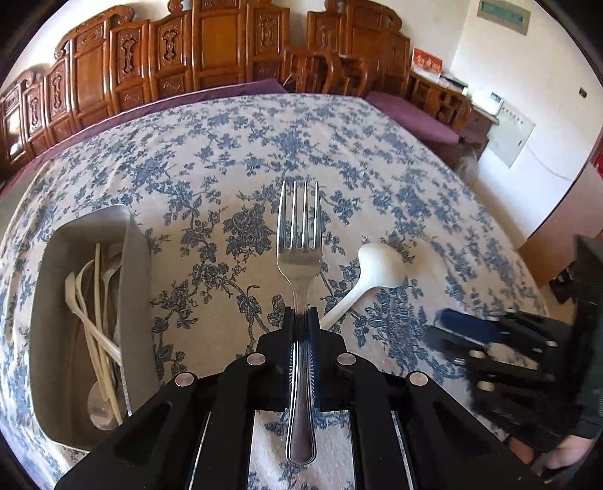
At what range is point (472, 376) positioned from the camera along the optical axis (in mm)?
101

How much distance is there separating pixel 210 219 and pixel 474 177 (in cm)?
186.7

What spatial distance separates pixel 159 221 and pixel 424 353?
1.014 ft

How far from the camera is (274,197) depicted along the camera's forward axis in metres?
0.27

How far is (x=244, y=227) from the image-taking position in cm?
23.6

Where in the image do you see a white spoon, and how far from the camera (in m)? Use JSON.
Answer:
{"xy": [377, 264], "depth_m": 0.204}

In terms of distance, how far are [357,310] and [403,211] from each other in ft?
0.53

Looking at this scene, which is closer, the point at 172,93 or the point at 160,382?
the point at 160,382

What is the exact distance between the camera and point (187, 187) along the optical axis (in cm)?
26.1

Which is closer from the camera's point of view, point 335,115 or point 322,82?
point 335,115

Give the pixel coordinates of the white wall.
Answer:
(546, 75)

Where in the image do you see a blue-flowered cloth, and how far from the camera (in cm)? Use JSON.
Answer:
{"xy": [339, 158], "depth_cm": 33.6}

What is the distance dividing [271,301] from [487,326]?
0.18 metres

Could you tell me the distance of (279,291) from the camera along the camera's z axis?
0.656ft

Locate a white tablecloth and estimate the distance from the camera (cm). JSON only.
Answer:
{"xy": [211, 158], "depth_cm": 30.2}

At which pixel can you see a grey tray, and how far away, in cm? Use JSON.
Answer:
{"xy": [136, 264], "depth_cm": 16.0}

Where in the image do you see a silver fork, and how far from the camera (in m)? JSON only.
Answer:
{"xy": [299, 264], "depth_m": 0.150}

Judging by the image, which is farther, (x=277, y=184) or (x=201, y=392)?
(x=277, y=184)

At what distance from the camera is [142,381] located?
0.11 m

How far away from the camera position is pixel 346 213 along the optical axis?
0.874ft

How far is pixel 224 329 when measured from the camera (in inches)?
6.88

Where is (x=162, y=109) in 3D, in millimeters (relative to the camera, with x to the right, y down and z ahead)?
(-574, -605, 686)

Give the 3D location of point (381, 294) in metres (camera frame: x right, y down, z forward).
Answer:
(0.077, 0.037, 0.211)
